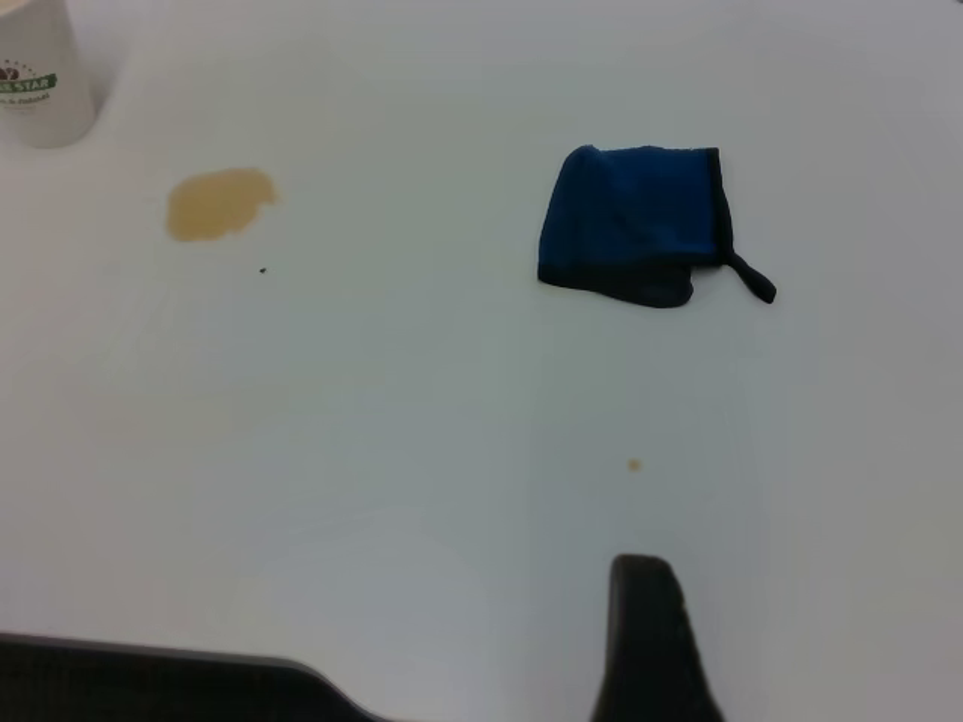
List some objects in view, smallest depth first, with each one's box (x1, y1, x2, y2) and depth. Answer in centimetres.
- blue cloth: [539, 146, 776, 307], 59.9 cm
- white paper cup: [0, 0, 95, 147], 61.2 cm

